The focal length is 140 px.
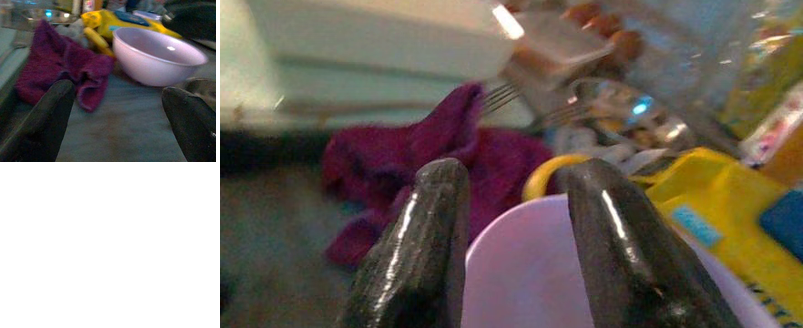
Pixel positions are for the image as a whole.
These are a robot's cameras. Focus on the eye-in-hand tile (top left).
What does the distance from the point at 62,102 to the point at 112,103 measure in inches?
4.20

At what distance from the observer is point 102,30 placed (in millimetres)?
288

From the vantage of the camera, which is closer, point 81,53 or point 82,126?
point 82,126

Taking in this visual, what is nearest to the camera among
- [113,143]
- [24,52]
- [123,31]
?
[113,143]

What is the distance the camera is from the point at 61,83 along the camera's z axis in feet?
0.284

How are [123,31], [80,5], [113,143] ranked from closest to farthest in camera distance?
[113,143]
[123,31]
[80,5]

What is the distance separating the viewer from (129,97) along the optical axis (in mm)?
192

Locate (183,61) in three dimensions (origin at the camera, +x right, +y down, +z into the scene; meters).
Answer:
(0.121, -0.032, 0.224)

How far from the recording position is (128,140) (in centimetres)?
13.6

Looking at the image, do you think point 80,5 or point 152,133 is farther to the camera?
point 80,5

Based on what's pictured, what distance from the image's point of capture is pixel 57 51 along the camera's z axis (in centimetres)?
18.2

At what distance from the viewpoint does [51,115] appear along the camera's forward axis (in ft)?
0.204

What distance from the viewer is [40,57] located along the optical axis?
16.7cm

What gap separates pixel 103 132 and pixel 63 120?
0.234 ft

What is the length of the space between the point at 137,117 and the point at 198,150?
10.1 centimetres

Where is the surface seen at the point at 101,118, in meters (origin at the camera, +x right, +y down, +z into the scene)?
(-0.009, 0.043, 0.152)

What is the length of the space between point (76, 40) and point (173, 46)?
0.181m

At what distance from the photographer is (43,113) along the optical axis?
0.061 meters

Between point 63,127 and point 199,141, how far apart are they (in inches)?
2.74

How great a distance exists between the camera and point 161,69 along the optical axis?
0.540 ft

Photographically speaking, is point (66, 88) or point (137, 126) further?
point (137, 126)

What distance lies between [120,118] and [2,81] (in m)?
0.130

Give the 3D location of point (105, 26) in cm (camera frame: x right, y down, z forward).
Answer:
(-1.0, -11.3, 28.9)
